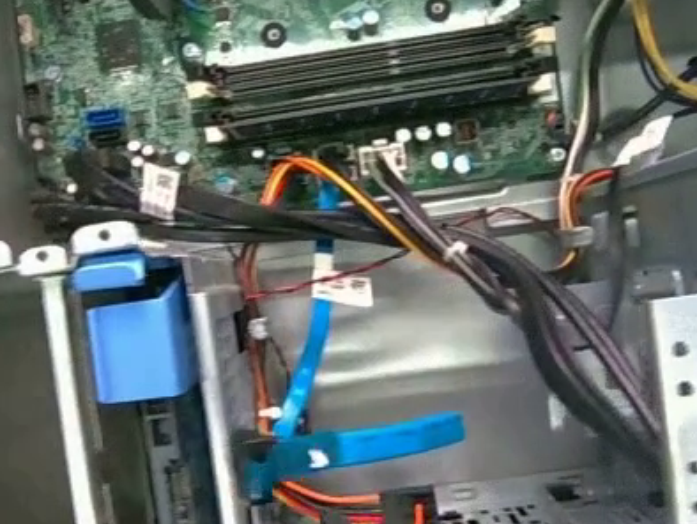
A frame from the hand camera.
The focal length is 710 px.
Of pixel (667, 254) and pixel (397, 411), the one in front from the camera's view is pixel (667, 254).
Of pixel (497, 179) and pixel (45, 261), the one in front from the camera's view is pixel (45, 261).
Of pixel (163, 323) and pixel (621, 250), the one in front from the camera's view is pixel (163, 323).
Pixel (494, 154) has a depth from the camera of three hundred twenty-two millimetres.
